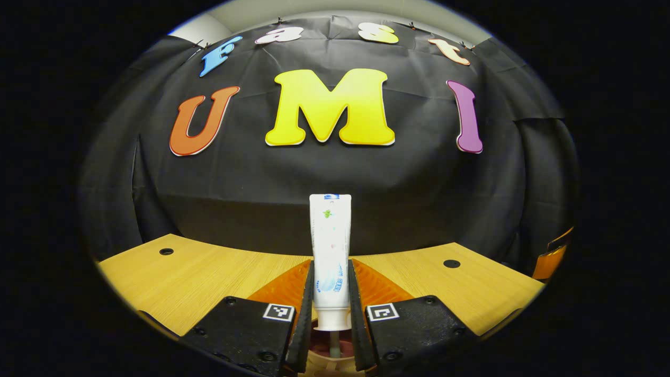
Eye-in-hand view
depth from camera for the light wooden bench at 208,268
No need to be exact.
roughly 24 cm

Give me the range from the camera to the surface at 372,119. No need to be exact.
roughly 40 cm

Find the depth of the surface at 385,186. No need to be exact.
roughly 39 cm

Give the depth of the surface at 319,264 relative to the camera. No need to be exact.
roughly 12 cm

